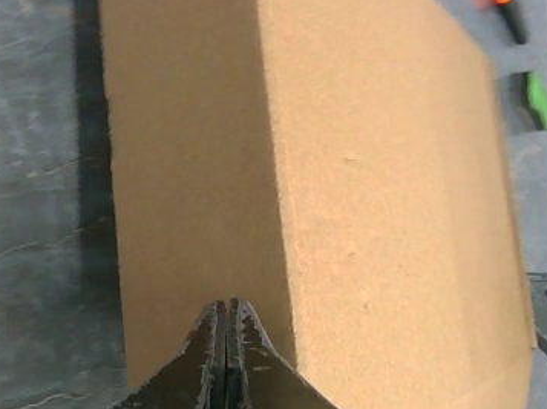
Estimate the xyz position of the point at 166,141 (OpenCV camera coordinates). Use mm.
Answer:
(-32, -18, 176)

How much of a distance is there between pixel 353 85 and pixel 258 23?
0.176 ft

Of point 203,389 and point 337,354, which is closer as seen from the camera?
point 203,389

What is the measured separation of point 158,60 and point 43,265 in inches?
3.00

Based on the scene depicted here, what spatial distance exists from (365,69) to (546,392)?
1.788ft

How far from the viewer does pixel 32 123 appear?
19.5cm

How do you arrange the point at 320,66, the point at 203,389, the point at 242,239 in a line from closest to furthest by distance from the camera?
the point at 203,389 → the point at 242,239 → the point at 320,66

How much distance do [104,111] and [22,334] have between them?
8.5 cm

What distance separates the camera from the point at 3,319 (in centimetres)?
17.9

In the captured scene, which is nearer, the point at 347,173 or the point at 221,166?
the point at 221,166

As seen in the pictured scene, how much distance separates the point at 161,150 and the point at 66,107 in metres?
0.051

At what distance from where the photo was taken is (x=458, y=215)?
286 millimetres

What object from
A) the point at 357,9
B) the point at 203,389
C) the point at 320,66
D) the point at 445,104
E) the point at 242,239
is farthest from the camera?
the point at 445,104

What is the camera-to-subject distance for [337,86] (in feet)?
0.644

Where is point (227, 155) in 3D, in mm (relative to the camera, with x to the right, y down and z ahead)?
(-13, -13, 164)

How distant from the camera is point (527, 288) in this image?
0.364m

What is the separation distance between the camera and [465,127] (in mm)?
320

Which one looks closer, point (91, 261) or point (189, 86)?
point (189, 86)

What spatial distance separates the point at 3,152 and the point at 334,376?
122mm

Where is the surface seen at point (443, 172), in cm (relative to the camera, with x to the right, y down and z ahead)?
(7.6, -1.4, 27.6)

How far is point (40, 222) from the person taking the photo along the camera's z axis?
19.3 cm

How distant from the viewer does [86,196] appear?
20.8 cm

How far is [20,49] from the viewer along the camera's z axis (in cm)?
19.4
